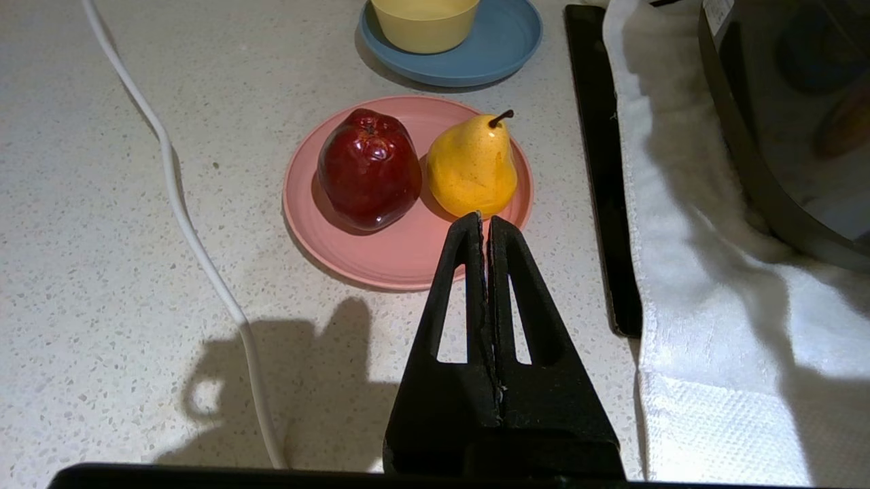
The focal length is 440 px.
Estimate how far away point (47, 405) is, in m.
0.269
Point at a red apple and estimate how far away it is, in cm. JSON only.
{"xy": [370, 175], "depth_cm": 28.8}
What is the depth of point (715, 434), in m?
0.280
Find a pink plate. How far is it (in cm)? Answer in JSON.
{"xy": [385, 259], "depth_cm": 33.1}
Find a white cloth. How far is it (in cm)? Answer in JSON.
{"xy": [753, 367], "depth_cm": 30.1}
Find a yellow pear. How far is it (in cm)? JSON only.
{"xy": [470, 161], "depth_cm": 30.7}
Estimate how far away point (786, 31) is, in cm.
30.9
